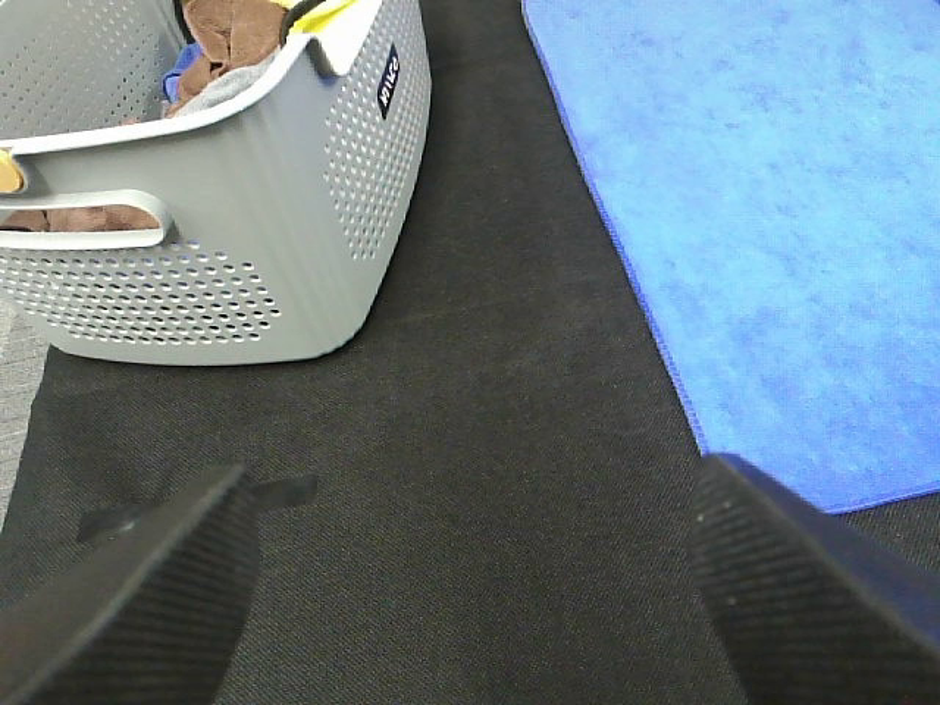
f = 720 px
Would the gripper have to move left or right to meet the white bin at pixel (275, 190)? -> Left!
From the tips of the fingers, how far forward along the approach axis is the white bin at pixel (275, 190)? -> About 25.4 cm, forward only.
